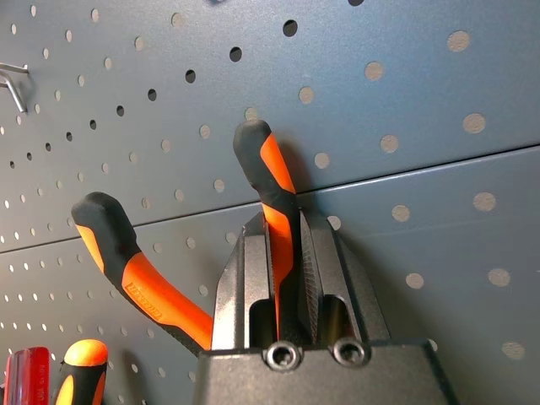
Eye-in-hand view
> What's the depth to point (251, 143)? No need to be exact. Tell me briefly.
It's roughly 11 centimetres from the lens.
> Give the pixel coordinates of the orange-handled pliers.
(267, 181)
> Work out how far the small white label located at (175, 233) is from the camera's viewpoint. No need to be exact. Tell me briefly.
This photo doesn't show any small white label.
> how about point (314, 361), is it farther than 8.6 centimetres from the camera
no
